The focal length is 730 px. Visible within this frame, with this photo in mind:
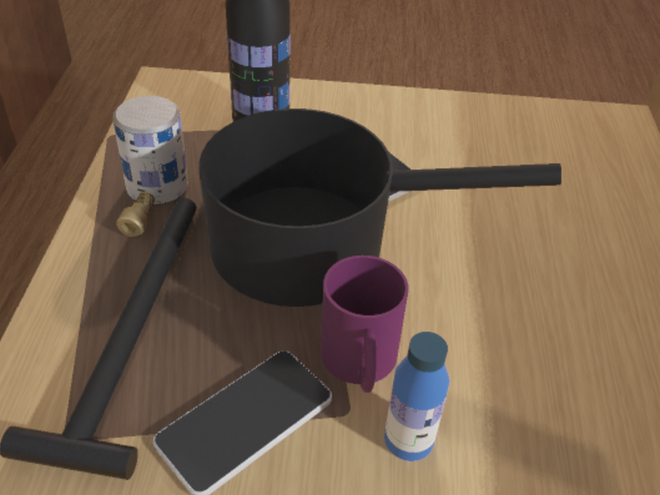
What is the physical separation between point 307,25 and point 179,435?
224.3cm

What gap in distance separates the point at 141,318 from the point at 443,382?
1.024 ft

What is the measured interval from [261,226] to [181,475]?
231 millimetres

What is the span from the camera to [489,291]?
0.797m

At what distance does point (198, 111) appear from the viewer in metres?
1.018

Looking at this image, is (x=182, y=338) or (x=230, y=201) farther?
(x=230, y=201)

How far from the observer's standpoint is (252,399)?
67.7cm

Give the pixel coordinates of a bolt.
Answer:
(136,216)

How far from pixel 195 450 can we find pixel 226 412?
0.045 m

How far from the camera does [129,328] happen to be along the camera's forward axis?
710 millimetres

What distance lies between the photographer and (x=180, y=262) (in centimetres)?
80.9

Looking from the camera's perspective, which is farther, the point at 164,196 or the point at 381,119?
the point at 381,119

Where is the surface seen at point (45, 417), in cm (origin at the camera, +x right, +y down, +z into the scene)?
(-25.6, 15.3, 66.5)

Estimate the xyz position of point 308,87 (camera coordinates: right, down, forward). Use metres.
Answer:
(-0.031, -0.234, 1.073)

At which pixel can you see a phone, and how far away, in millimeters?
(241,423), 659 millimeters

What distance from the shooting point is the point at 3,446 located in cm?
61.8

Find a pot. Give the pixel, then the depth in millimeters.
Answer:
(312, 190), 900 millimeters

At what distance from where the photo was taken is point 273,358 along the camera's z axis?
71.1 cm

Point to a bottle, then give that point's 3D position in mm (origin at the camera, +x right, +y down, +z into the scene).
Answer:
(417, 398), at (69, 119, 583)

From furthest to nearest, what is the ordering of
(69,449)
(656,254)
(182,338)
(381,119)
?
(381,119), (656,254), (182,338), (69,449)

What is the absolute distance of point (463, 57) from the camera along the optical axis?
2.543m
